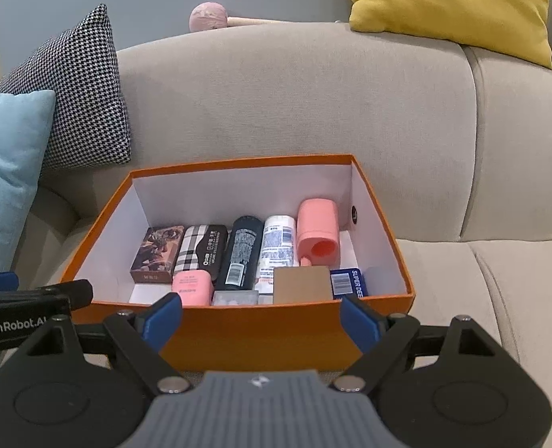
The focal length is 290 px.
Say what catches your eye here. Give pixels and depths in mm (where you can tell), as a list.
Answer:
- blue carton (347, 283): 311 mm
- pink cup (316, 234): 329 mm
- plaid case (200, 249): 364 mm
- cardboard box (300, 285): 281 mm
- yellow cushion (450, 1)
- dark spray can (241, 251): 345 mm

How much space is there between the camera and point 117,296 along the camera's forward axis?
30.7 cm

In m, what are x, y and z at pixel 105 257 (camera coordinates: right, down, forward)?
(-0.188, 0.037, 0.292)

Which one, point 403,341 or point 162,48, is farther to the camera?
point 162,48

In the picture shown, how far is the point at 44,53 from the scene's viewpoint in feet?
0.942

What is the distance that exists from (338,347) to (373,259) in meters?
0.096

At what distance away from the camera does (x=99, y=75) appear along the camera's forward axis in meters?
0.326

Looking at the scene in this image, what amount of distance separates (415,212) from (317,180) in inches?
6.44

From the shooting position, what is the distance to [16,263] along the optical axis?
356 millimetres

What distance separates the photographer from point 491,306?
0.918ft

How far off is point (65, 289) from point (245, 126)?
31.7cm

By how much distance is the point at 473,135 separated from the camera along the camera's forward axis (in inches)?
13.61

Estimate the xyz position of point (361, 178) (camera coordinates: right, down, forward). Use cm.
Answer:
(9.2, -4.9, 31.2)

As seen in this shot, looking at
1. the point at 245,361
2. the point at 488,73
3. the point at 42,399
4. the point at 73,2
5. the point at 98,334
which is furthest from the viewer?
the point at 73,2

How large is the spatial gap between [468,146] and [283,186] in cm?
27.1

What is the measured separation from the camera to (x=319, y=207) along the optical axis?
1.181ft

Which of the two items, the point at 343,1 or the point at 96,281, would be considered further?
the point at 343,1

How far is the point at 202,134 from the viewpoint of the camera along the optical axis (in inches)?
15.78
